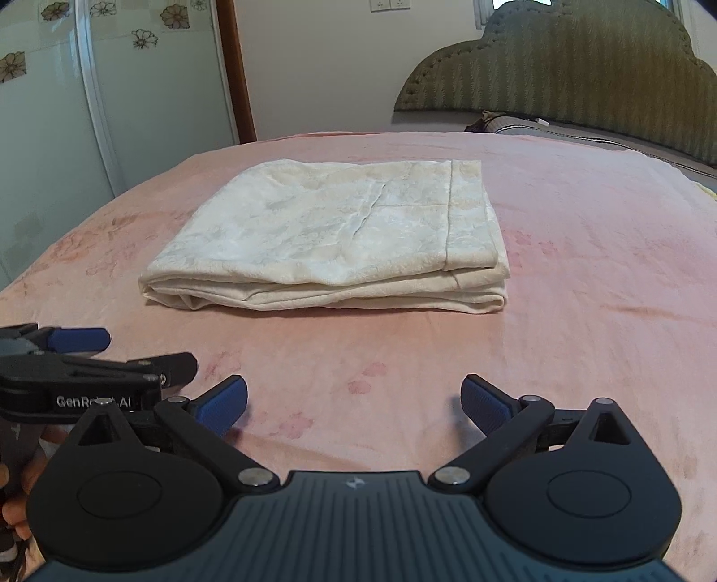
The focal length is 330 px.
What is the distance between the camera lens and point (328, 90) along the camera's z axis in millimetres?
1269

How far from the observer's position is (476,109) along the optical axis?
1.142 meters

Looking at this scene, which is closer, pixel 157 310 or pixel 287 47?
pixel 157 310

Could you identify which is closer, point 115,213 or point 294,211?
point 294,211

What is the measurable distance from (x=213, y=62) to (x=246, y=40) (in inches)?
7.62

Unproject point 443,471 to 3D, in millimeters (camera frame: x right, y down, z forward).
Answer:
(17, 33, 59)

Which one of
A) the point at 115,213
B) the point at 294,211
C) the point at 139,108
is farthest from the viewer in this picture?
the point at 139,108

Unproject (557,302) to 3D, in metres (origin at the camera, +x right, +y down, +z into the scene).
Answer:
(0.135, -0.001, 0.199)

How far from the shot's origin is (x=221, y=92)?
1.257 m

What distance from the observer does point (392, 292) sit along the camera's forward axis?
20.2 cm

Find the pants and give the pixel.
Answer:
(340,233)

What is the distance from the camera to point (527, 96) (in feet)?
3.397

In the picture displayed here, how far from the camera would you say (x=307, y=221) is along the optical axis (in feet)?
0.909

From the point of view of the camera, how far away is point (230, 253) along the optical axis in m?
0.238

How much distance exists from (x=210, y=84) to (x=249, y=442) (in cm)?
158.8

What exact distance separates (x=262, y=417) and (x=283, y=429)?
14mm

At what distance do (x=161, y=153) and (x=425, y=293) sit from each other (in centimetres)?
123.8

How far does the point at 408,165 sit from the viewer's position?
32.1 cm
